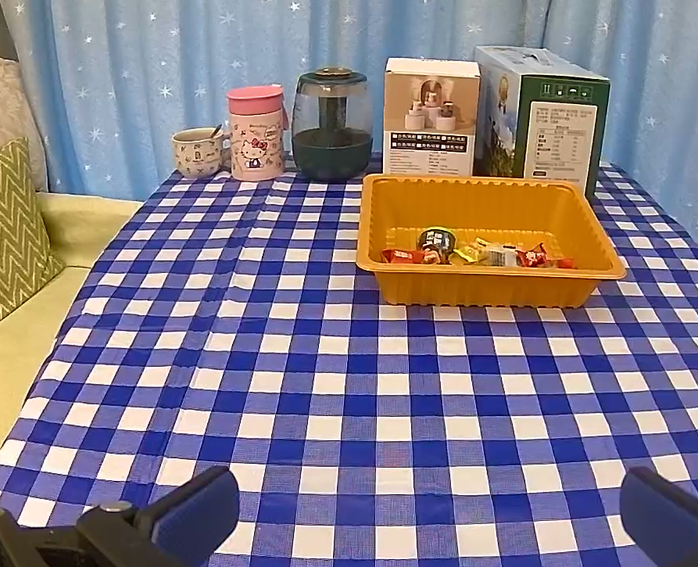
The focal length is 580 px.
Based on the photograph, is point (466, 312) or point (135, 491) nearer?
point (135, 491)

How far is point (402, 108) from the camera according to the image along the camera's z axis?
31.78 inches

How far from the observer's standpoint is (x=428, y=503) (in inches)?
15.54

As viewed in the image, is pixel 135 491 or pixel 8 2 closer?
pixel 135 491

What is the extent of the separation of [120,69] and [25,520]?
1.199 metres

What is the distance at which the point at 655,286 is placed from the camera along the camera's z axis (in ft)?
2.068

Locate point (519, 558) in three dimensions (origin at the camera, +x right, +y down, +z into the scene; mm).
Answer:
(111, 185, 348)

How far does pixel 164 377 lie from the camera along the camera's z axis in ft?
1.700

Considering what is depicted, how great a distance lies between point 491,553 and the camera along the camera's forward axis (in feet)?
1.162

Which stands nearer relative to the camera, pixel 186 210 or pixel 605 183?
pixel 186 210

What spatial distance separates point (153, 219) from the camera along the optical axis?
803 millimetres

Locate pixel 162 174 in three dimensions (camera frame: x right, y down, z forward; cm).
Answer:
(-45.9, -26.9, 135.9)

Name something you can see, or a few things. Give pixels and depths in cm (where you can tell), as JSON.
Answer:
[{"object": "orange tray", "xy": [485, 292], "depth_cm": 58.8}, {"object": "wrapped snacks", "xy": [474, 253]}]

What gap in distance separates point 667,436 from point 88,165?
1457 mm

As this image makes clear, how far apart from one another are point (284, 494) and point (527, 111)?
0.559 meters

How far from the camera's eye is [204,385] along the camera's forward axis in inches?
20.13

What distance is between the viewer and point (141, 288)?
647 millimetres

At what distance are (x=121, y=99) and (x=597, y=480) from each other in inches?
53.22
